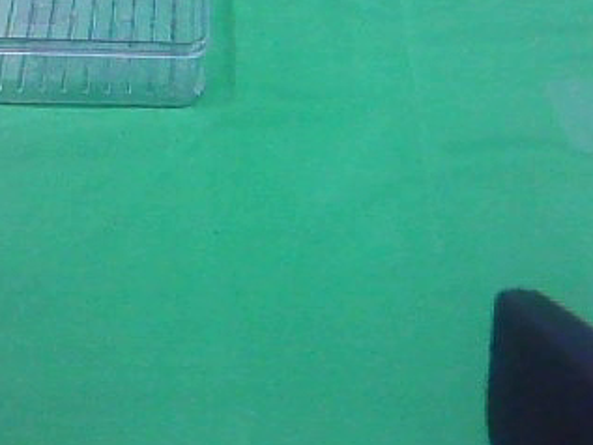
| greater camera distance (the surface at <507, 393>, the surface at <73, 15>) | the surface at <73, 15> |
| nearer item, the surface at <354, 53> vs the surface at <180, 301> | the surface at <180, 301> |
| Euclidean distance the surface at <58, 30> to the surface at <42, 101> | 5cm |
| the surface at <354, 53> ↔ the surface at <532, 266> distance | 14cm |
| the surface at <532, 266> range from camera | 43cm |
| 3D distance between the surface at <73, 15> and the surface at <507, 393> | 41cm |
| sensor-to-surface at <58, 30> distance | 47cm |
